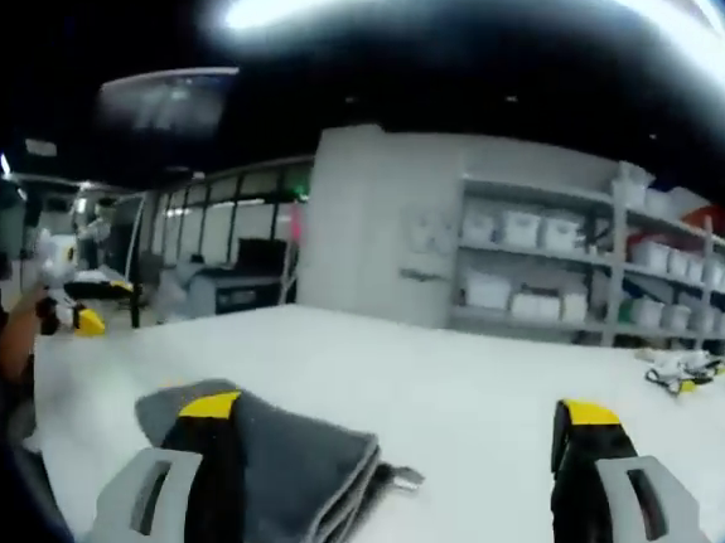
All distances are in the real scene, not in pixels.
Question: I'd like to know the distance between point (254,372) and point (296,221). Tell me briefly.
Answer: Around 2.64 meters.

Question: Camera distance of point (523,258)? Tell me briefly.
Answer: Roughly 2.43 meters.

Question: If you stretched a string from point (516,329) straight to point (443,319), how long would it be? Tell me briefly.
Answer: Close to 0.81 meters.

